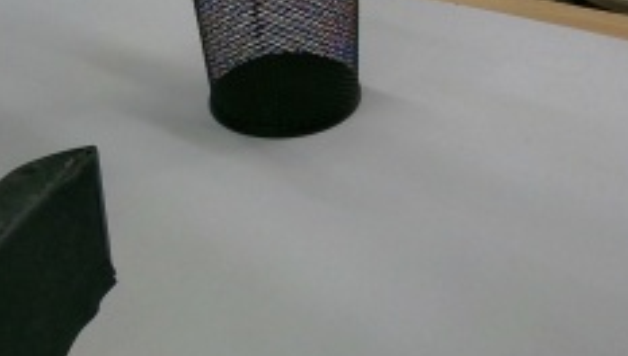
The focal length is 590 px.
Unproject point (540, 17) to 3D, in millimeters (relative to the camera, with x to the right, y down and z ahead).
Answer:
(176, -124, 442)

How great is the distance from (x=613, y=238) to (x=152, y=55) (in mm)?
286

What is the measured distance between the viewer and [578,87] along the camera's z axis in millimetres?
316

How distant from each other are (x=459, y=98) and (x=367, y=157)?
0.074 m

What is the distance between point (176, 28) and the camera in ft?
1.344

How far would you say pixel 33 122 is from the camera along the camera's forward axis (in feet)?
1.033

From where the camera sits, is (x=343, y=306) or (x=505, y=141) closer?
(x=343, y=306)

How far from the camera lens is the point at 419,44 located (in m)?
0.369

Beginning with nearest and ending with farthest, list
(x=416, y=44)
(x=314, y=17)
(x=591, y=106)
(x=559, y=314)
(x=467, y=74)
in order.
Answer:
(x=559, y=314) < (x=314, y=17) < (x=591, y=106) < (x=467, y=74) < (x=416, y=44)

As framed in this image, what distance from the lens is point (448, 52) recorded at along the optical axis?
358 mm

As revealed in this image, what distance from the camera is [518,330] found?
0.636 ft

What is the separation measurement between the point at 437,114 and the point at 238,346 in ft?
0.539

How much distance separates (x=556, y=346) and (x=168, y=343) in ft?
0.410

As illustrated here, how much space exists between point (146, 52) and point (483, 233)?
0.252 meters

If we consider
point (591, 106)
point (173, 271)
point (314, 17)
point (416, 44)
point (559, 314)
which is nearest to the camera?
point (559, 314)

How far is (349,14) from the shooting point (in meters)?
0.276

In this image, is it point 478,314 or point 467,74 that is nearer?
point 478,314

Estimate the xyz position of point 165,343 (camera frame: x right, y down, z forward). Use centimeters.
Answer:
(-4.9, 5.4, 19.8)

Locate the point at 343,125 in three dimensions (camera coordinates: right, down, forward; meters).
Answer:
(0.015, -0.027, 0.297)

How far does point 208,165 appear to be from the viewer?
0.276 metres

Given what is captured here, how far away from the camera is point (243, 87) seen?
0.280m

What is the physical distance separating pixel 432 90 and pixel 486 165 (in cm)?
7.3
